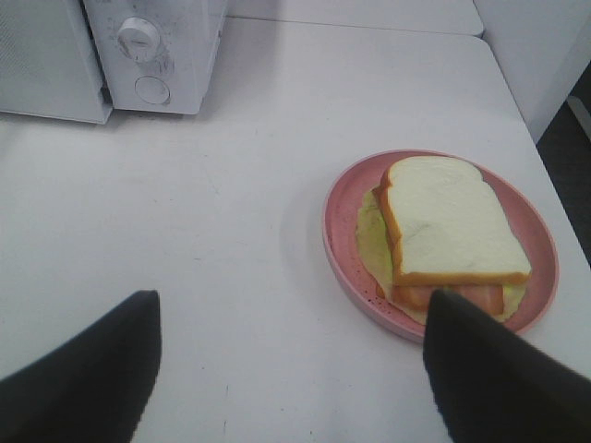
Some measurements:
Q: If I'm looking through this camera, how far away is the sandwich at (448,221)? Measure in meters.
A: approx. 0.396 meters
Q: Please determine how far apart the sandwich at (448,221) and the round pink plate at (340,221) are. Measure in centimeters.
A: approx. 9.8 centimeters
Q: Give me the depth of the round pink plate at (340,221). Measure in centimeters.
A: approx. 43.8 centimeters
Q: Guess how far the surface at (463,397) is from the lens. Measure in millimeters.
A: approx. 100 millimeters
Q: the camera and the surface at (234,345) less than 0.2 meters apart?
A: no
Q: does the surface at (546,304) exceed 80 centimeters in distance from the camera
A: no
